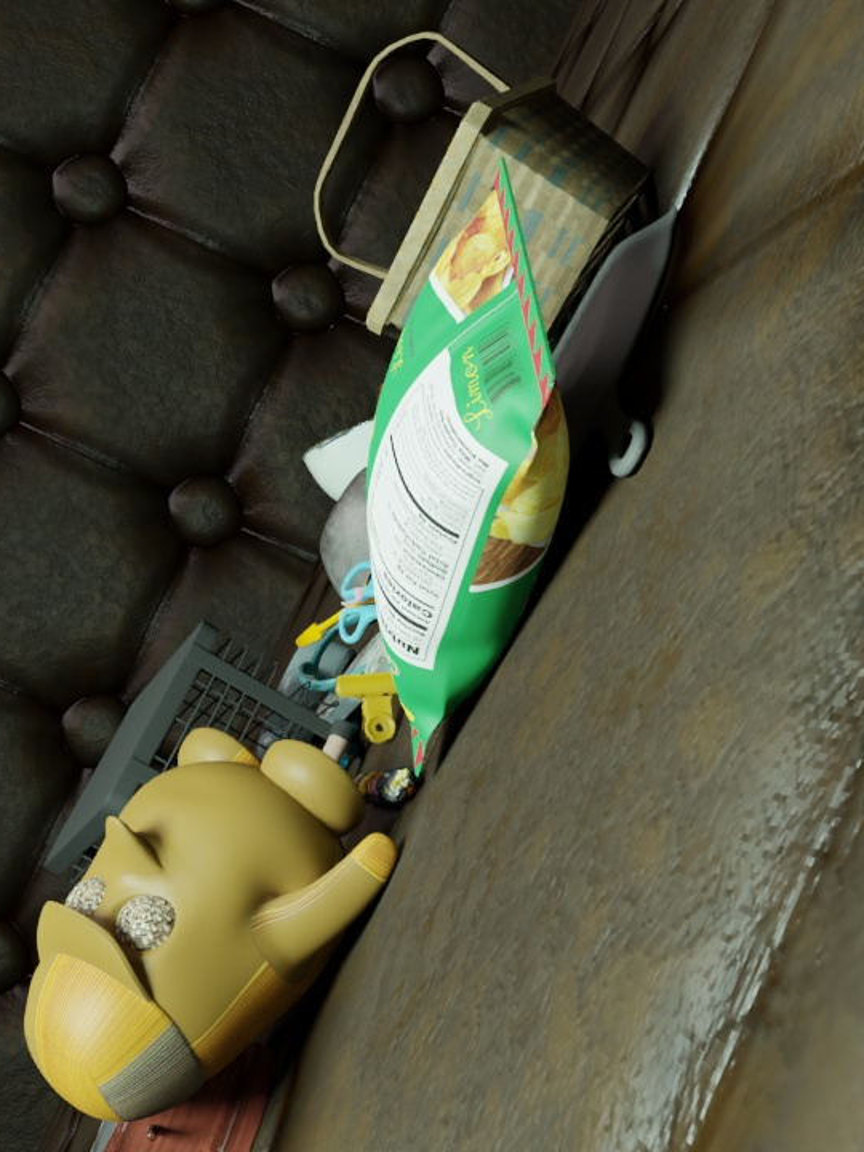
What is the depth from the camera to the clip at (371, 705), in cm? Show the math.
Opposite edges: (378, 672), (378, 744)
Physical size across the view ≈ 4.8 cm
Apparent size = 744 - 672 = 72 px
Focal length ≈ 1470 px
Depth = focal length * physical size / apparent size = 1470 * 4.8 / 72 = 98.0 cm
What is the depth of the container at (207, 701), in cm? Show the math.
Opposite edges: (243, 650), (52, 874)
Physical size across the view ≈ 21.8 cm
Apparent size = sqrt((243 - 52)^2 + (874 - 650)^2) = 294 px
Depth = focal length * physical size / apparent size = 1470 * 21.8 / 294 = 109.0 cm
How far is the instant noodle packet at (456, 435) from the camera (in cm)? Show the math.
Opposite edges: (503, 166), (421, 775)
Physical size across the view ≈ 31.4 cm
Apparent size = sqrt((503 - 421)^2 + (775 - 166)^2) = 614 px
Depth = focal length * physical size / apparent size = 1470 * 31.4 / 614 = 75.2 cm
